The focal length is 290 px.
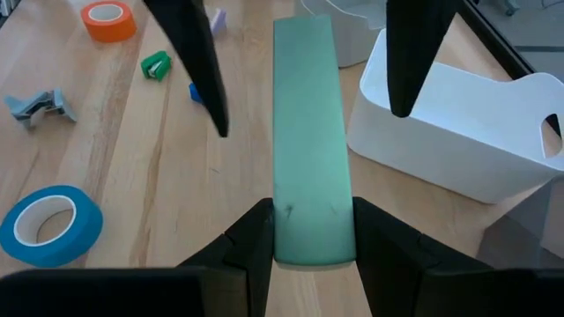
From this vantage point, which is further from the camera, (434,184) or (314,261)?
(434,184)

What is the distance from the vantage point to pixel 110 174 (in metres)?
0.278

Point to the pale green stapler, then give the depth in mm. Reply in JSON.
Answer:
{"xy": [308, 131], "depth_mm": 109}

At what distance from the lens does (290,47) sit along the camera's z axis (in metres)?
0.127

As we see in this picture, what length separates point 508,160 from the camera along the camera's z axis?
0.779 ft

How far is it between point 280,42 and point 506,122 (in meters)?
0.334

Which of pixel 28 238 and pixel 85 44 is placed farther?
pixel 85 44

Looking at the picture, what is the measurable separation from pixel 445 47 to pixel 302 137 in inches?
18.52

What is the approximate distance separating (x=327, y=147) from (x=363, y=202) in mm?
23

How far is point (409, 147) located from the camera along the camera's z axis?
0.274 m

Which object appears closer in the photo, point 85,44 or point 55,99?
point 55,99

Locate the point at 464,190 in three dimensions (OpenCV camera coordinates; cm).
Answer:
(18.6, 3.2, 29.1)

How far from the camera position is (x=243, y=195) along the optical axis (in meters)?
0.279

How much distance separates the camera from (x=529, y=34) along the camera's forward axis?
229.0 cm

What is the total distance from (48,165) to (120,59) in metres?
0.169

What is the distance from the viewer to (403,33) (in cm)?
12.3

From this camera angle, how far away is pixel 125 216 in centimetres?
25.7

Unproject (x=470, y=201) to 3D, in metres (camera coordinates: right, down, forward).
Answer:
(0.198, 0.044, 0.301)
